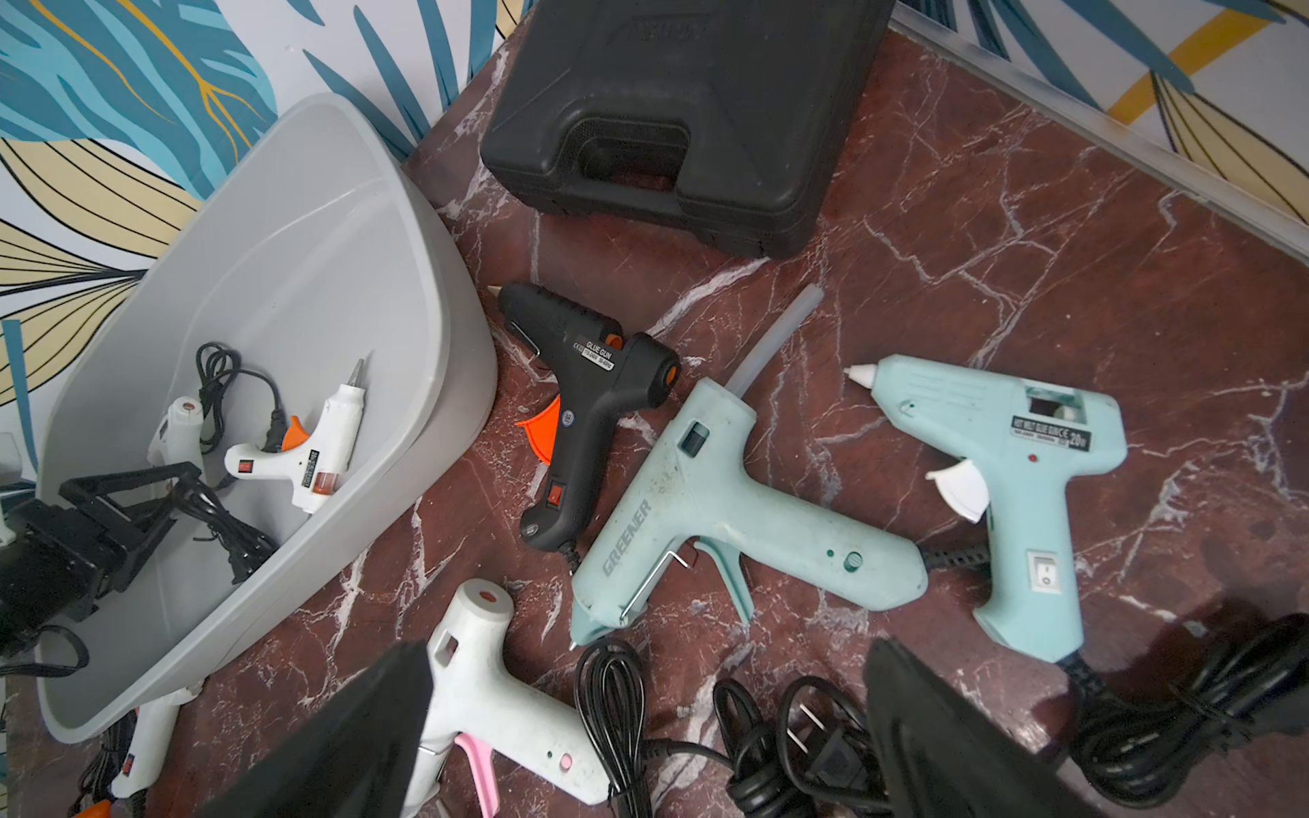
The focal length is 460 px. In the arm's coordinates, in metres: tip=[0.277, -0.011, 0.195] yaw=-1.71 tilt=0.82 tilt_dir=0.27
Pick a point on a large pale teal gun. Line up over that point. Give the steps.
Large pale teal gun: at (693, 492)
Spot straight below the gripper: (774, 586)
Error right in the picture ≈ -0.034 m
Error up in the picture ≈ 0.046 m
Picture right, in the arm's axes = (cos(yaw), sin(yaw)) = (cos(-1.71), sin(-1.71)) = (-0.139, -0.990)
Picture up, in the arm's axes = (-sin(yaw), cos(yaw)) = (0.990, -0.139)
Move = error right × picture right + error up × picture up = -0.034 × (-0.139, -0.990) + 0.046 × (0.990, -0.139) = (0.050, 0.027) m
New position = tip + move = (0.277, -0.011) + (0.050, 0.027) = (0.327, 0.016) m
Distance to move = √(0.050² + 0.027²) = 0.057 m
Lined up to begin with (within 0.02 m)? 0.057 ≥ 0.02, so no
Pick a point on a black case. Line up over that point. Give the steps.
Black case: at (706, 95)
Spot straight below the gripper: (774, 586)
Error right in the picture ≈ -0.009 m
Error up in the picture ≈ 0.247 m
Picture right, in the arm's axes = (cos(yaw), sin(yaw)) = (cos(-1.71), sin(-1.71)) = (-0.139, -0.990)
Picture up, in the arm's axes = (-sin(yaw), cos(yaw)) = (0.990, -0.139)
Move = error right × picture right + error up × picture up = -0.009 × (-0.139, -0.990) + 0.247 × (0.990, -0.139) = (0.246, -0.025) m
New position = tip + move = (0.277, -0.011) + (0.246, -0.025) = (0.523, -0.036) m
Distance to move = √(0.246² + (-0.025)²) = 0.247 m
Lined up to begin with (within 0.02 m)? 0.247 ≥ 0.02, so no
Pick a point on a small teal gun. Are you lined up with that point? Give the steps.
Small teal gun: at (1029, 433)
Spot straight below the gripper: (774, 586)
Error right in the picture ≈ 0.120 m
Error up in the picture ≈ 0.067 m
Picture right, in the arm's axes = (cos(yaw), sin(yaw)) = (cos(-1.71), sin(-1.71)) = (-0.139, -0.990)
Picture up, in the arm's axes = (-sin(yaw), cos(yaw)) = (0.990, -0.139)
Move = error right × picture right + error up × picture up = 0.120 × (-0.139, -0.990) + 0.067 × (0.990, -0.139) = (0.050, -0.128) m
New position = tip + move = (0.277, -0.011) + (0.050, -0.128) = (0.327, -0.139) m
Distance to move = √(0.050² + (-0.128)²) = 0.137 m
Lined up (within 0.02 m)? 0.137 ≥ 0.02, so no
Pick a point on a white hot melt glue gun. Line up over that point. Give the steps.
White hot melt glue gun: at (311, 461)
Spot straight below the gripper: (774, 586)
Error right in the picture ≈ -0.366 m
Error up in the picture ≈ 0.079 m
Picture right, in the arm's axes = (cos(yaw), sin(yaw)) = (cos(-1.71), sin(-1.71)) = (-0.139, -0.990)
Picture up, in the arm's axes = (-sin(yaw), cos(yaw)) = (0.990, -0.139)
Move = error right × picture right + error up × picture up = -0.366 × (-0.139, -0.990) + 0.079 × (0.990, -0.139) = (0.129, 0.351) m
New position = tip + move = (0.277, -0.011) + (0.129, 0.351) = (0.406, 0.340) m
Distance to move = √(0.129² + 0.351²) = 0.374 m
Lined up to begin with (within 0.02 m)? 0.374 ≥ 0.02, so no
